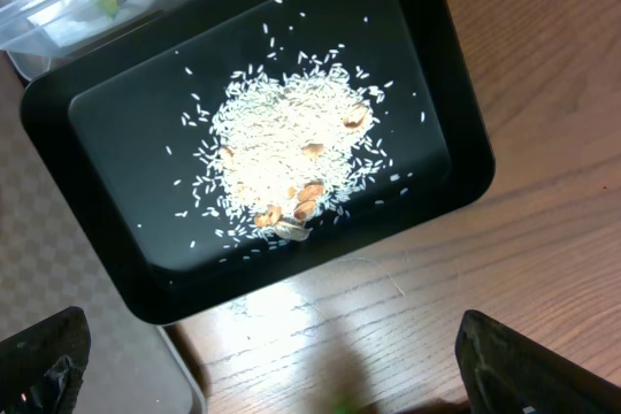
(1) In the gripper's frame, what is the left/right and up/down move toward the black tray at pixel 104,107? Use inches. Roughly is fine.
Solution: Go 5 in left and 1 in up.
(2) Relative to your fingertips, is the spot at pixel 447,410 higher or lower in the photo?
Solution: The spot at pixel 447,410 is lower in the photo.
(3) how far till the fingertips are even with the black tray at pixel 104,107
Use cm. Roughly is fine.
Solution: Looks like 20 cm.
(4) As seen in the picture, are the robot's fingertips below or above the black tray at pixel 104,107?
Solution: The robot's fingertips appear below the black tray at pixel 104,107 in the picture.
